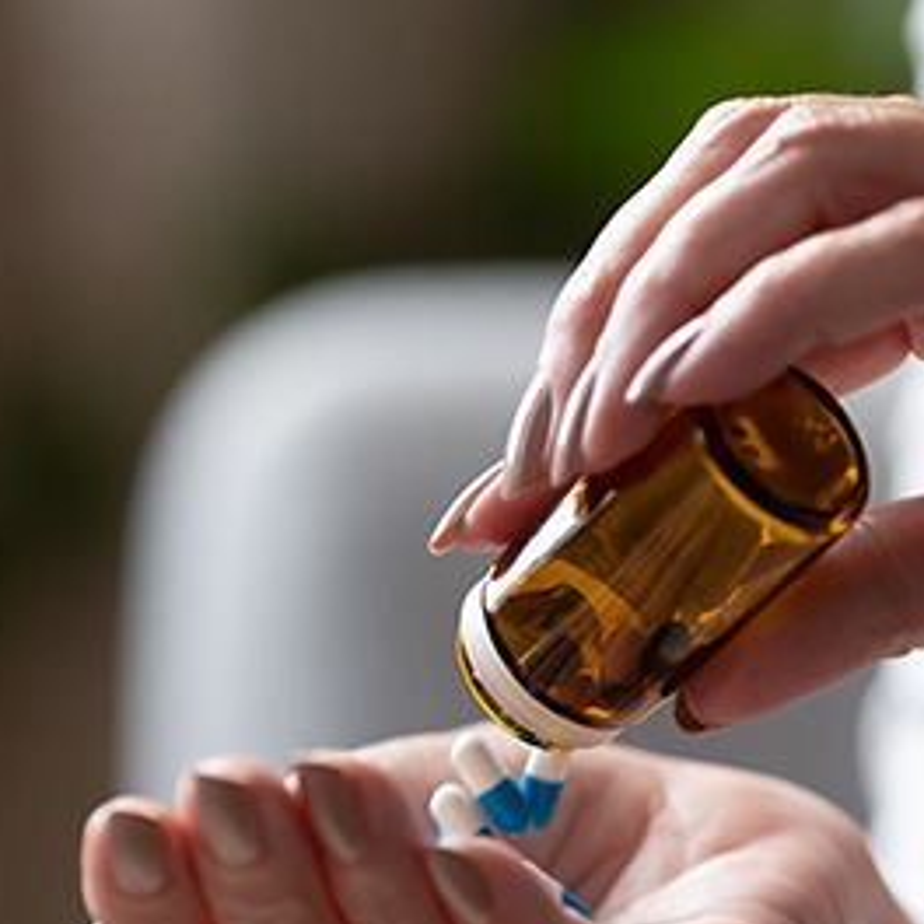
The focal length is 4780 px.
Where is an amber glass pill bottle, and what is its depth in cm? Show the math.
Pixel: (659, 565)
Edges: (481, 708), (841, 414)
Apparent span = √((841 − 481)² + (708 − 414)²) = 465 px
Physical span ≈ 6.0 cm
Distance from the camera = focal length × physical span / apparent span = 4780 × 6.0 / 465 = 61.7 cm
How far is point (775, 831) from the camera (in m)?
0.701
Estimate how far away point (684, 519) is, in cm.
60.8
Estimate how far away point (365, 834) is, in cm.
58.2
